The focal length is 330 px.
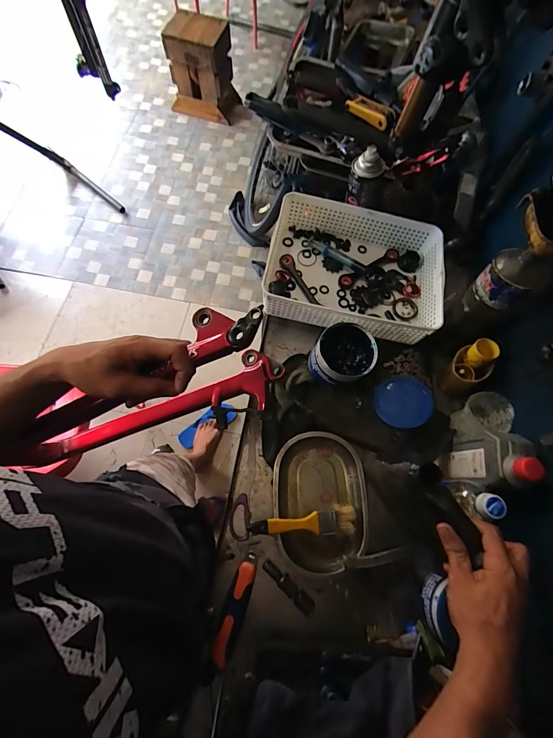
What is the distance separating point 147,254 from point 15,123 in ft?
3.784

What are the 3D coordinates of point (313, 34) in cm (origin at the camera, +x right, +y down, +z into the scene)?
(12.0, -108.0, 105.6)

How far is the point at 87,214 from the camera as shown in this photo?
1.768 meters

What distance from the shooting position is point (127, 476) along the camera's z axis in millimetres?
574

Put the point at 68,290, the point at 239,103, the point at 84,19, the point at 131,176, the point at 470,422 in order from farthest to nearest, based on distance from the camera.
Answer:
the point at 239,103 > the point at 131,176 > the point at 68,290 > the point at 84,19 > the point at 470,422

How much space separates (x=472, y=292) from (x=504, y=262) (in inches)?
2.73

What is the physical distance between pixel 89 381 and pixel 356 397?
453 mm

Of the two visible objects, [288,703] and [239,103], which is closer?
[288,703]

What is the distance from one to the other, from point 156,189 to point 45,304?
35.16 inches

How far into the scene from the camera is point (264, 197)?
6.250ft

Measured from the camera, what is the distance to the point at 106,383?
1.095 ft

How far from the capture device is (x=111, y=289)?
5.404 feet

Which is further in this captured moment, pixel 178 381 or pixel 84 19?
pixel 84 19

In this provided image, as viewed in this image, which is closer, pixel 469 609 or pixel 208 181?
pixel 469 609

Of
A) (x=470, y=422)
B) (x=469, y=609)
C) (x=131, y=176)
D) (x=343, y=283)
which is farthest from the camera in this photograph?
(x=131, y=176)

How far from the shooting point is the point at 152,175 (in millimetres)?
1934

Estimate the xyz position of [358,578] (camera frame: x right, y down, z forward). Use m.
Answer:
(0.129, 0.332, 0.517)

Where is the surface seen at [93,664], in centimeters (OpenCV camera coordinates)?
(-11.5, 18.6, 20.6)

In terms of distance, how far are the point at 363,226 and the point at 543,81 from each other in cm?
37.1

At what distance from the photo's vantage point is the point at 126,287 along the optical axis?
1659 millimetres

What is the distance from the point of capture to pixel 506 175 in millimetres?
619

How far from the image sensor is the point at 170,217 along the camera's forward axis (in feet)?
6.031

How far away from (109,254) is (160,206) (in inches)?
16.38
